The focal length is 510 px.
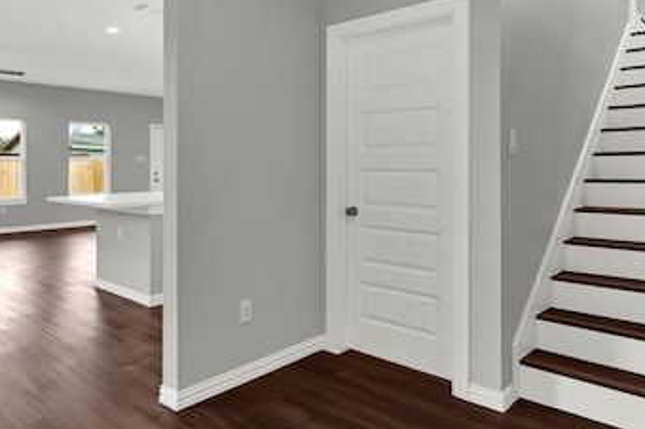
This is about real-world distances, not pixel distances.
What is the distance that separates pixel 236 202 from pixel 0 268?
4.52 metres

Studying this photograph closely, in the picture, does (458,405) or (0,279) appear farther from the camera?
(0,279)

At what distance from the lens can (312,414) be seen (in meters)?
2.70

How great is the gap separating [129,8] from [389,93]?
120 inches

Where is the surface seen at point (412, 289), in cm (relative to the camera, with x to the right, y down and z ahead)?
(51, 42, 321)

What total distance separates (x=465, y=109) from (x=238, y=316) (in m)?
1.68

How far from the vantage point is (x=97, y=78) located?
27.6ft

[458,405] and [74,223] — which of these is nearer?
[458,405]

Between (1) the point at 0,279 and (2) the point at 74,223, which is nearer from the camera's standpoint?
(1) the point at 0,279

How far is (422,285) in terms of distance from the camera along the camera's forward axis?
3168 mm

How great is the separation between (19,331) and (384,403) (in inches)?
107

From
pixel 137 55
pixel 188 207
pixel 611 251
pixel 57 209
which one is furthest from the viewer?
pixel 57 209

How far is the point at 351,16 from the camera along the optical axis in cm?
318

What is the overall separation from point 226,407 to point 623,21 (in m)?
4.75

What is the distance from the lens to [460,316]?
2.91 m

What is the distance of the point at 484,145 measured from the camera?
2.75 metres

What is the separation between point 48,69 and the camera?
293 inches

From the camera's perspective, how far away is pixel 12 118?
331 inches

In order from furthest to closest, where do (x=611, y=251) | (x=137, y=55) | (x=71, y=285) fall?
1. (x=137, y=55)
2. (x=71, y=285)
3. (x=611, y=251)

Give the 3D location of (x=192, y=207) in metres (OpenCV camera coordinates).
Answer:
(-0.68, -0.04, 2.61)

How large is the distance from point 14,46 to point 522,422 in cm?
663

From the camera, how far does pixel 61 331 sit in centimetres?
378

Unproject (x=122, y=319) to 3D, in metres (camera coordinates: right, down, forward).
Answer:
(-1.63, 0.83, 4.12)
